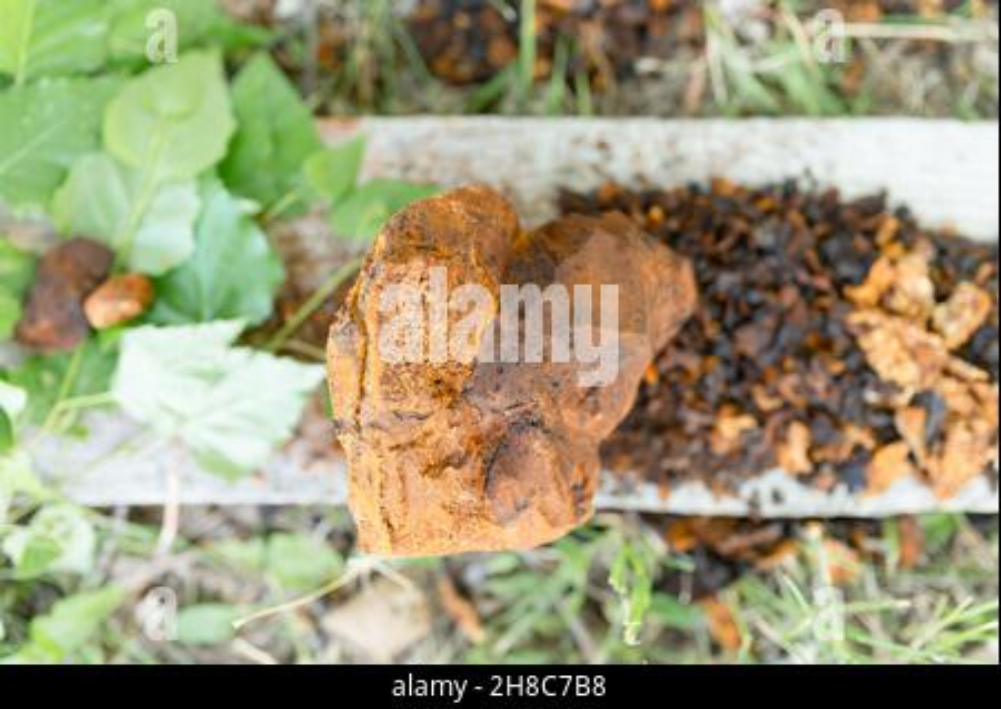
Q: Width across the chaga mushroom at x=466, y=378, please. In inches, please. Number only.
A: 3.4
Q: Width across the green leaf at x=212, y=392, please. In inches, please. Number only.
A: 2.5
Q: I'm wondering how far the chaga mushroom at x=466, y=378 is from the green leaf at x=212, y=392. In inches, please. Number only.
A: 5.2
